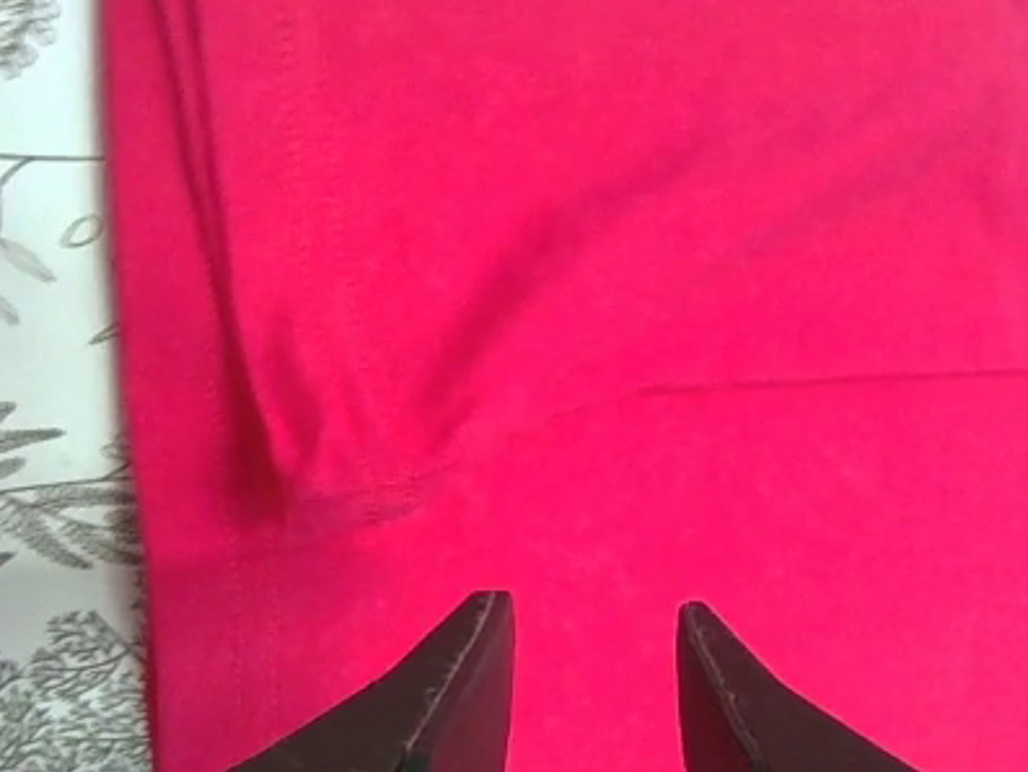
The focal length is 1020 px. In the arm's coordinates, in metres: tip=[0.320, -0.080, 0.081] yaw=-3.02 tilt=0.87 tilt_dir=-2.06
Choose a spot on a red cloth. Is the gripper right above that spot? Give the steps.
Red cloth: pixel (902, 265)
Where the gripper would land: (410, 532)
Offset right in the image ≈ 0.128 m
Offset up in the image ≈ 0.054 m
Image right, in the arm's axes = (cos(yaw), sin(yaw)) = (cos(-3.02), sin(-3.02)) = (-0.993, -0.121)
Image up, in the arm's axes = (-sin(yaw), cos(yaw)) = (0.121, -0.993)
Move = offset right × image right + offset up × image up = 0.128 × (-0.993, -0.121) + 0.054 × (0.121, -0.993) = (-0.121, -0.069) m
New position = tip + move = (0.320, -0.080) + (-0.121, -0.069) = (0.199, -0.149) m
Length of the move = √((-0.121)² + (-0.069)²) = 0.139 m
Lined up (within 0.02 m)? 0.139 ≥ 0.02, so no
